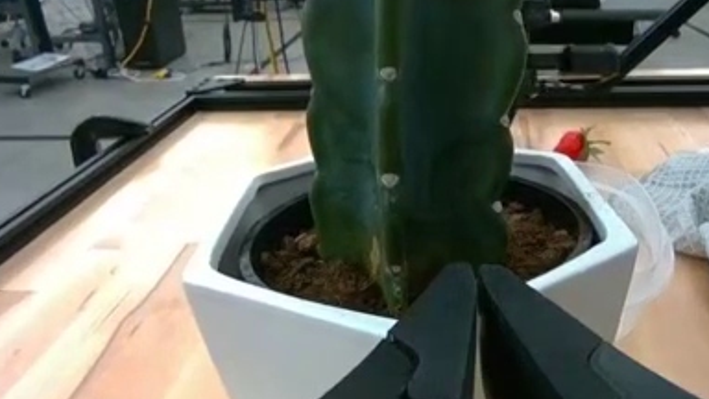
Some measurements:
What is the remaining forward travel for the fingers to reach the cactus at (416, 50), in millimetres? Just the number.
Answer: 61
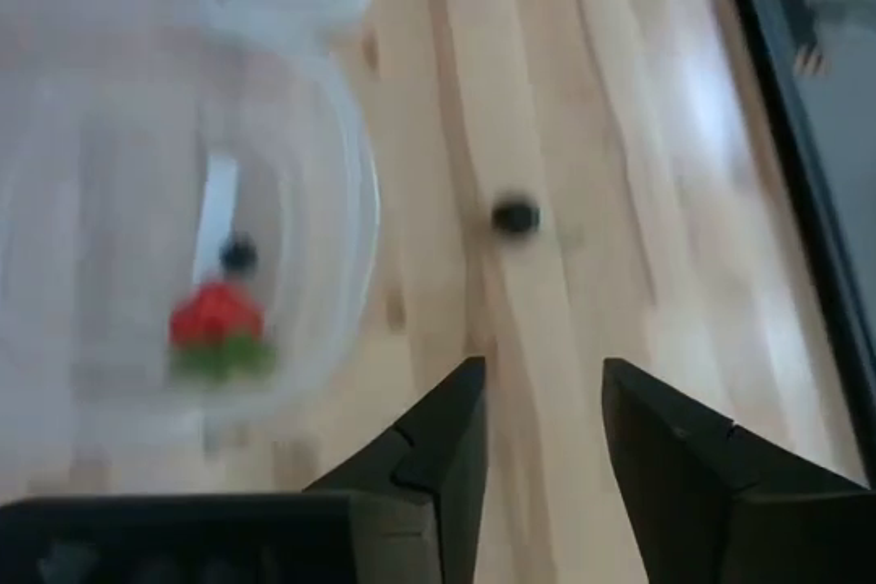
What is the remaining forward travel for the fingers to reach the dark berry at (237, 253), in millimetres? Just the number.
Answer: 130
